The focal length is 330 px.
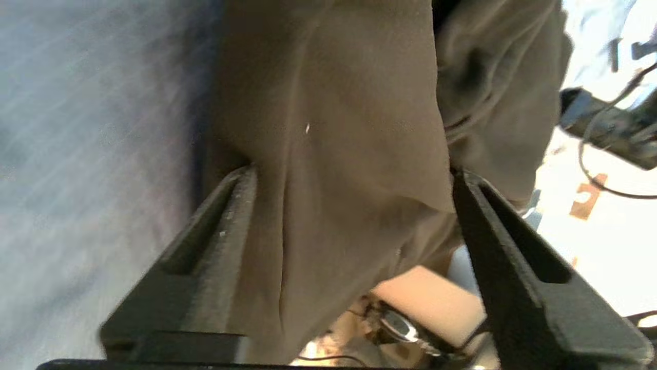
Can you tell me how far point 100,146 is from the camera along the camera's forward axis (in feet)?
0.395

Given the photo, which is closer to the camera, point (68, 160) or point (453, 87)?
point (68, 160)

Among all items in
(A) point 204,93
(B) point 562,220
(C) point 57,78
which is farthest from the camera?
(B) point 562,220

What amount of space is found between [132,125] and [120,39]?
30 millimetres

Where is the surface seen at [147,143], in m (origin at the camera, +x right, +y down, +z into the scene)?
(-0.073, -0.018, 0.133)

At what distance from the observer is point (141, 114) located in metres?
0.128

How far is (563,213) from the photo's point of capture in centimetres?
152.2

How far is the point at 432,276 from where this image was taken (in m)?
1.450

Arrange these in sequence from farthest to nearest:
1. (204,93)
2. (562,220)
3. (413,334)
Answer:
(562,220), (413,334), (204,93)

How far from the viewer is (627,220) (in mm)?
1429

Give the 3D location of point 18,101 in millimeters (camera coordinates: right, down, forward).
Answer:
(-95, -27, 102)

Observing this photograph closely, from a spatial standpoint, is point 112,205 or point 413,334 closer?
point 112,205

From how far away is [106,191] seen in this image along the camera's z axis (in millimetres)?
126

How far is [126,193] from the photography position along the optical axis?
132 millimetres

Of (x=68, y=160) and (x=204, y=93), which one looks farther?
(x=204, y=93)

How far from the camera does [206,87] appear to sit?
14.5 centimetres

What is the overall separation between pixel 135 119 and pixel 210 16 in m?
0.052

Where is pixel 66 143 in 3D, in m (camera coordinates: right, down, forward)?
(-0.089, -0.016, 0.113)

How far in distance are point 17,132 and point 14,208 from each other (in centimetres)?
2.5

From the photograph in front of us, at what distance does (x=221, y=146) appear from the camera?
0.435 ft

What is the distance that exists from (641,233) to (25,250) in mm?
1939

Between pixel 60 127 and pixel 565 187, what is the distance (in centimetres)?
173.2

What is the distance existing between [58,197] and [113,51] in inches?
2.13
